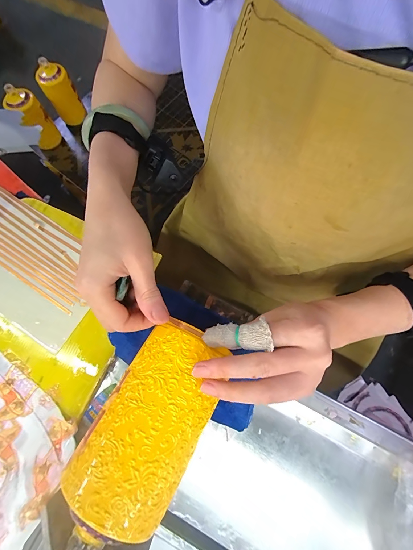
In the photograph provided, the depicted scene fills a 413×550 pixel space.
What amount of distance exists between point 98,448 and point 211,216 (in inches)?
10.91

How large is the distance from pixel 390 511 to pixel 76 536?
0.319 m

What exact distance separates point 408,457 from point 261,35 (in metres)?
0.419

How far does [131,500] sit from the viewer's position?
0.180 m

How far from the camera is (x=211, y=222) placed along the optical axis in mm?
357

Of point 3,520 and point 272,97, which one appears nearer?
point 272,97

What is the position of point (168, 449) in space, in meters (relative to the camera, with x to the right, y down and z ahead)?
(-0.029, 0.135, 0.197)

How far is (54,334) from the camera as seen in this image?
34.0cm

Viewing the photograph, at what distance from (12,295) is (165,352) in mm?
268

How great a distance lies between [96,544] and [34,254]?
33.7 cm

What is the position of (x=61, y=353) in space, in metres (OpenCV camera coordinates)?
(-0.190, 0.104, 0.334)

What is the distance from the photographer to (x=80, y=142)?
90.4cm

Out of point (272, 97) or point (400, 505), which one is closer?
point (272, 97)

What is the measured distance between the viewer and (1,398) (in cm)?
32.4

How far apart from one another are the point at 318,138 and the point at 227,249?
0.760 ft

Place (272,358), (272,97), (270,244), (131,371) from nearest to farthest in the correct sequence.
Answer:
1. (272,97)
2. (272,358)
3. (131,371)
4. (270,244)

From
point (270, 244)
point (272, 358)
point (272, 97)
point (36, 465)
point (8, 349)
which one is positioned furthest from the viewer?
point (8, 349)

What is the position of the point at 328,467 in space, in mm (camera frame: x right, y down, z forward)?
(144, 228, 302)

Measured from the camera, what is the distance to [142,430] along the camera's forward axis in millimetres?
195

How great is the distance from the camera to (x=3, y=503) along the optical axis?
290 mm

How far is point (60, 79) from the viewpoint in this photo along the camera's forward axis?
788 millimetres

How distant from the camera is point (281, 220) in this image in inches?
8.71
